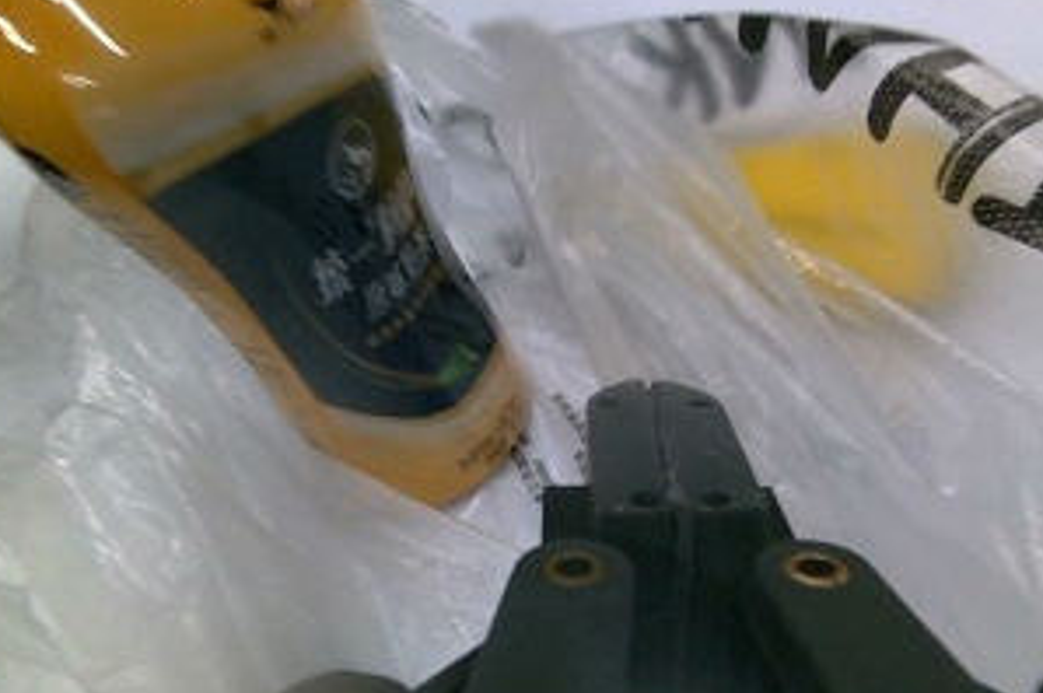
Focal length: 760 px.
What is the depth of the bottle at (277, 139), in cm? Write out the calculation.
Actual size ≈ 5.0 cm
Opposite edges: (166, 269), (369, 33)
Size in the image = √((369 − 166)² + (269 − 33)²) = 311 px
Distance = focal length × actual size / size in the image = 760 × 5.0 / 311 = 12.2 cm
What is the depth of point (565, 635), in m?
0.063
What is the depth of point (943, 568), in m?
0.163
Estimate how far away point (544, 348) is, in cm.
21.0
